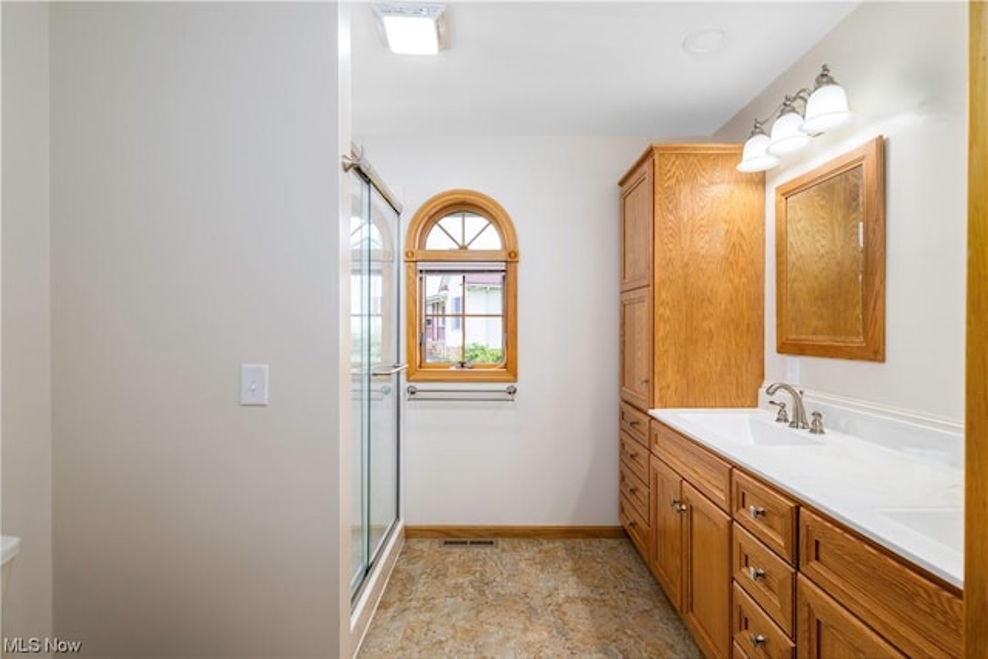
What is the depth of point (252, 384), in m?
1.380
